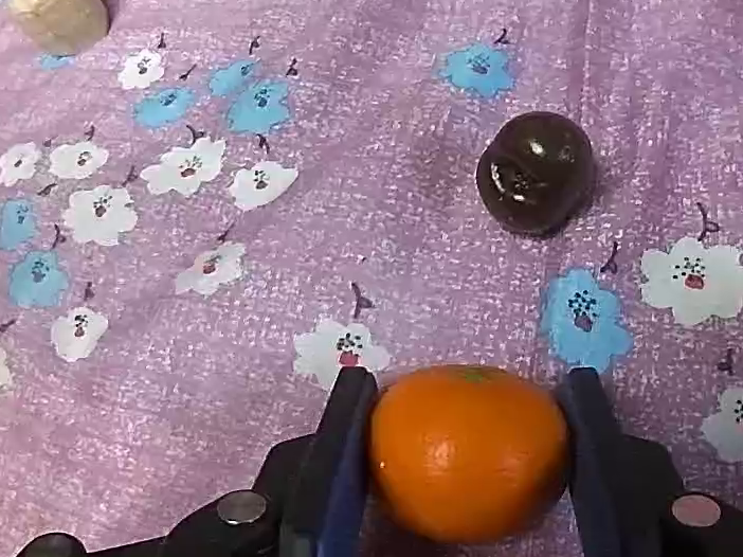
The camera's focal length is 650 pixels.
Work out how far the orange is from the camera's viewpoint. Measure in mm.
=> 93mm.
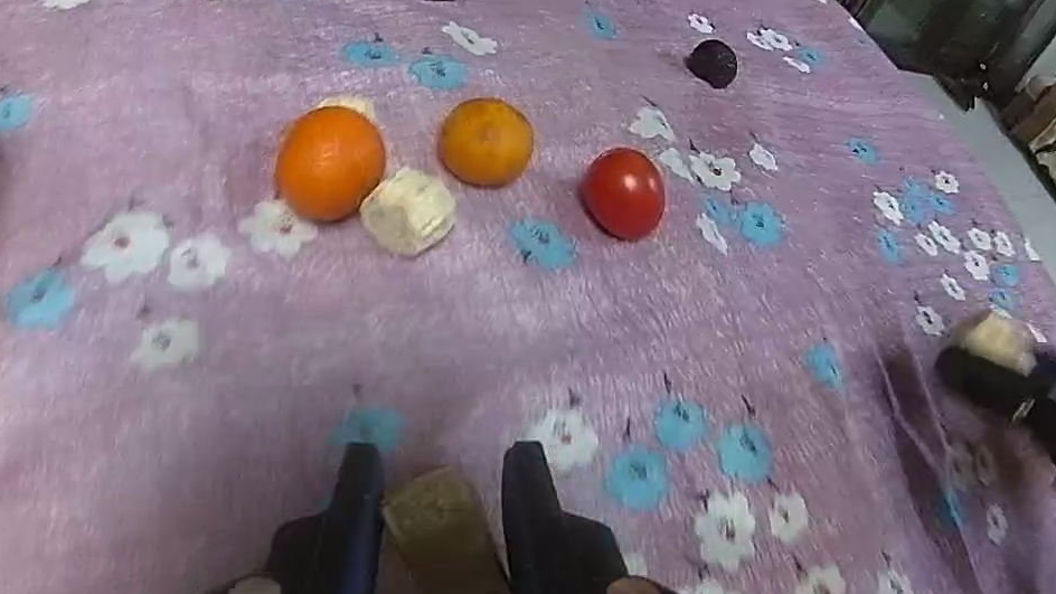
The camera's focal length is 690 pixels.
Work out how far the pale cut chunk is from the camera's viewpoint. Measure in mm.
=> 196mm.
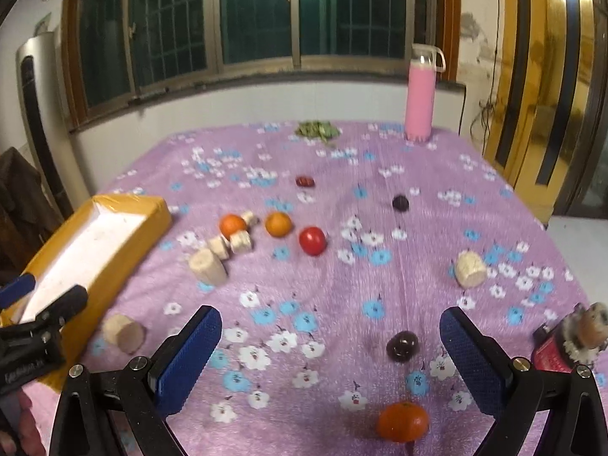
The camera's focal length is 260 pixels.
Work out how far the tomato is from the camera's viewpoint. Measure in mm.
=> 276mm.
